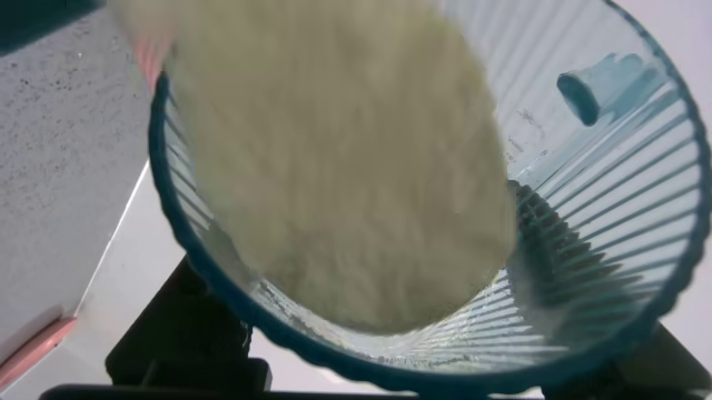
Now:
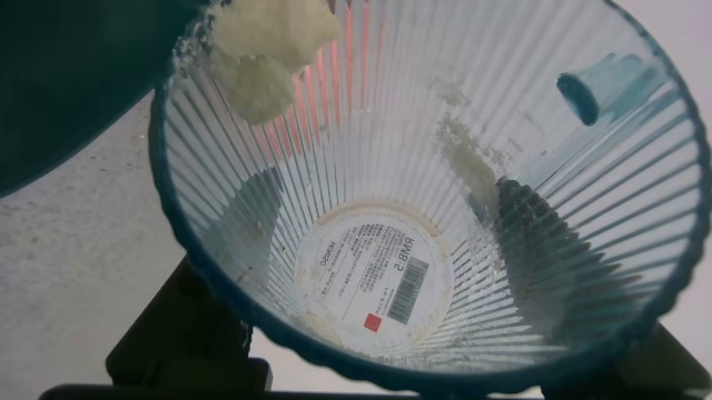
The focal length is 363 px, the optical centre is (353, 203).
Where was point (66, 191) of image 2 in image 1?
out of view
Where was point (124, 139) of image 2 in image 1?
[55, 52]
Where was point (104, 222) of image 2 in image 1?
[17, 143]
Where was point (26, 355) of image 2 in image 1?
out of view
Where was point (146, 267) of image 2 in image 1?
[63, 201]
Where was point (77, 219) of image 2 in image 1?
out of view
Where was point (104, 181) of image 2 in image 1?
[23, 96]
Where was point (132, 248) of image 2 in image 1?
[50, 177]
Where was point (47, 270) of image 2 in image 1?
out of view
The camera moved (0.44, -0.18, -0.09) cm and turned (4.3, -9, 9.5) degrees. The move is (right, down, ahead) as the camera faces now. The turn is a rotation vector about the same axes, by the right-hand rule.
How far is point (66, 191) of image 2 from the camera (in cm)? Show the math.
Same point in image 1: out of view, so can't triangulate
Estimated depth: about 23.4 cm
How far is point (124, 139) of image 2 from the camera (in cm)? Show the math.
Same point in image 1: (55, 52)
Lens distortion: small
With the camera's turn undone = (55, 52) rotated by (-4.3, 9, -9.5) degrees = (130, 137)
Disparity in x = 130 - 124 = 6 px, too small to triangulate
Estimated depth: about 25.2 cm
